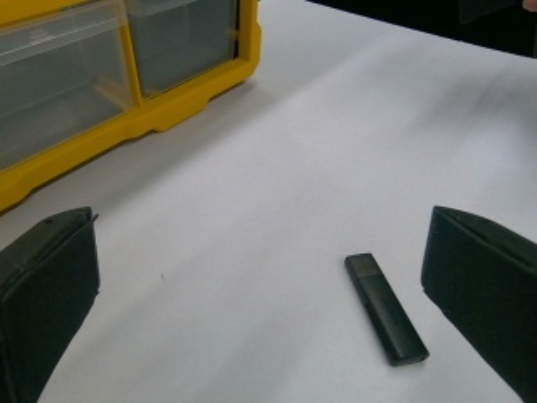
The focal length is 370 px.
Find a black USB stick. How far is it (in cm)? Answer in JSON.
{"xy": [403, 345], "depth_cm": 17.0}
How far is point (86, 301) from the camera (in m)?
0.09
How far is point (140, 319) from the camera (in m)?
0.19
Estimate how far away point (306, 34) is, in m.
0.45
